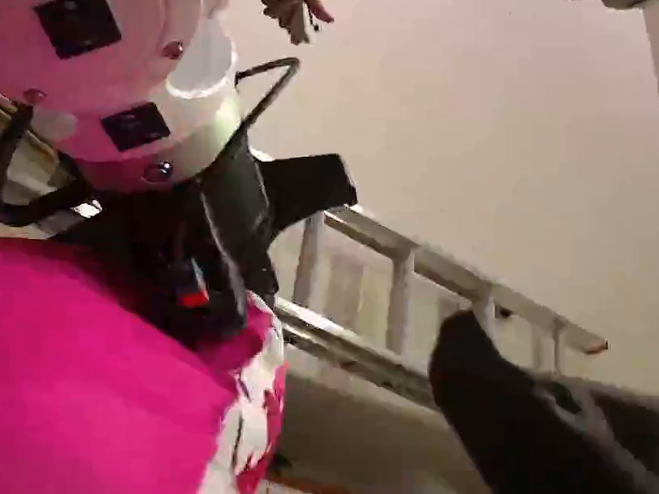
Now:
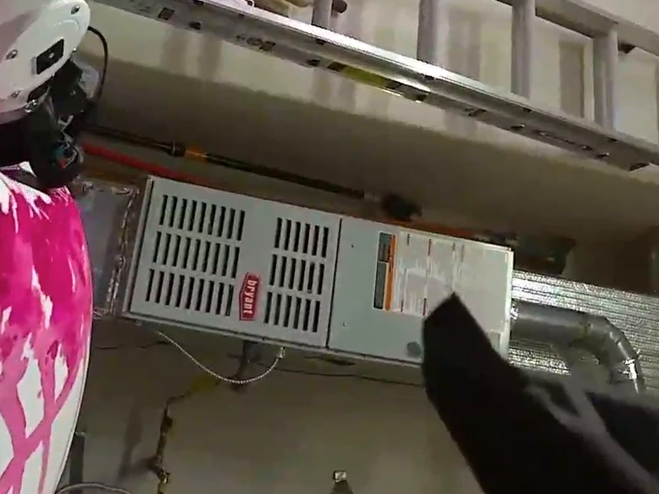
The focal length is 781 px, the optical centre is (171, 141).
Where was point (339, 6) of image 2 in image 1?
hidden
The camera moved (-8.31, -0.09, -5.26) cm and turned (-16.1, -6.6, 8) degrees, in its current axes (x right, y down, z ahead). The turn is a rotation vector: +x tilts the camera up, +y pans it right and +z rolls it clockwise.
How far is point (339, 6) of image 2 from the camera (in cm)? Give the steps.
In image 1: hidden, so can't triangulate
Depth by eye: about 204.0 cm
